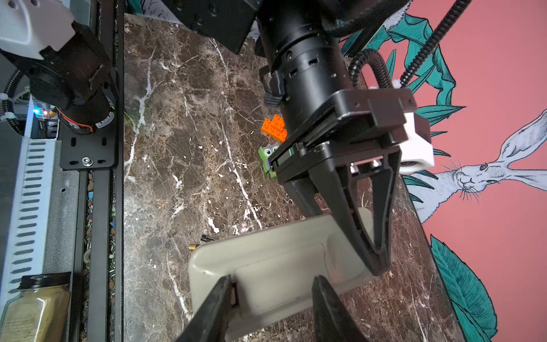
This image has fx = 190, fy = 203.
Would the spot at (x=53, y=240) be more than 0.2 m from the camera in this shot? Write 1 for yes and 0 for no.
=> 1
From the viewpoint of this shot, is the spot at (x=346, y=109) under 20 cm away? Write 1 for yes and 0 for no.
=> 1
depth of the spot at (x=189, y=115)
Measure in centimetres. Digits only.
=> 41
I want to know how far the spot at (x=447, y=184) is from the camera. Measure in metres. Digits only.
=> 0.53
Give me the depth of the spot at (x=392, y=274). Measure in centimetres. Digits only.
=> 47
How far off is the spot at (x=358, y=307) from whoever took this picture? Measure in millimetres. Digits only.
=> 410
